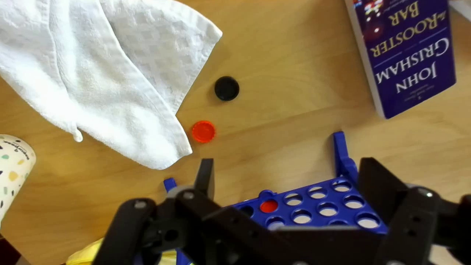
* **the black disc located at (x=226, y=88) range from camera:** 34.2 cm.
* **width of the orange disc located at (x=203, y=131):** 3.3 cm.
* **the white cloth located at (x=110, y=74) compared to the orange disc located at (x=203, y=131), nearer:** The white cloth.
* **estimated width of the black disc located at (x=226, y=88):** 3.2 cm.
* **the black disc located at (x=226, y=88)–the white cloth located at (x=110, y=74) distance:** 13.4 cm.
